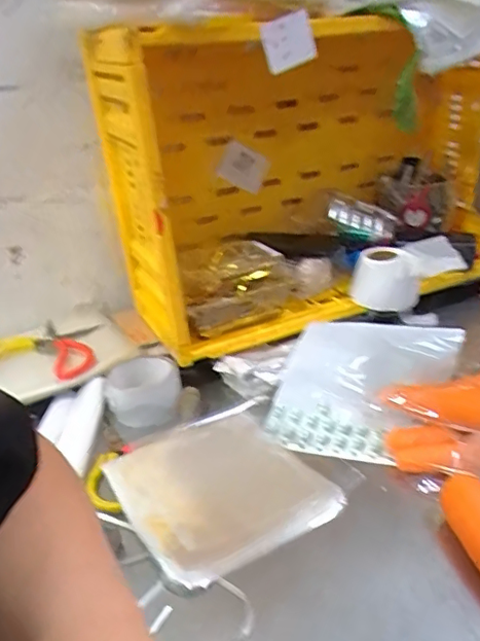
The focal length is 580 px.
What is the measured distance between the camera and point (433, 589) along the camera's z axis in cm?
47.7

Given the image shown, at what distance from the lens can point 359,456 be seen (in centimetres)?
65.9

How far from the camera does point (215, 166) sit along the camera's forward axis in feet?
3.073

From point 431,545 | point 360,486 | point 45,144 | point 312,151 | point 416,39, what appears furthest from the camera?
point 312,151

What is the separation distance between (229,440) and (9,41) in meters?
0.591

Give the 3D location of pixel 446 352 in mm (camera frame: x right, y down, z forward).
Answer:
(284, 44, 778)

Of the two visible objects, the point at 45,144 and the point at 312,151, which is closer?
the point at 45,144

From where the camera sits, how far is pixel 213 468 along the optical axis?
65.6cm

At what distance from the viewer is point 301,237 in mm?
978

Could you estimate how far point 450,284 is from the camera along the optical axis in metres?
0.984

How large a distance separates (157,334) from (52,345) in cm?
15.3

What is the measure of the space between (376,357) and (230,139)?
411 millimetres

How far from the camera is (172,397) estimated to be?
767 mm

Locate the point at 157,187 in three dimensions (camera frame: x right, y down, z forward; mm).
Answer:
(-96, -154, 690)

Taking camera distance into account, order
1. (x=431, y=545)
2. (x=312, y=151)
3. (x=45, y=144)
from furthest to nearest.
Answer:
(x=312, y=151), (x=45, y=144), (x=431, y=545)

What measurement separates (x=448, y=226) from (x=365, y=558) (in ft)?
2.490

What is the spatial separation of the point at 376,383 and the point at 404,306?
0.165 metres

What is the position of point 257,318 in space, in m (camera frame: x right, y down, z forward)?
(0.026, -0.003, 0.860)

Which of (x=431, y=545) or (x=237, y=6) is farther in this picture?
(x=237, y=6)

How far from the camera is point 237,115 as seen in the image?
2.995ft

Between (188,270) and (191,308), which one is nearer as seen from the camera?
(191,308)

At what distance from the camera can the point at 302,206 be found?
39.06 inches

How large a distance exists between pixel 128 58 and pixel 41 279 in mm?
427
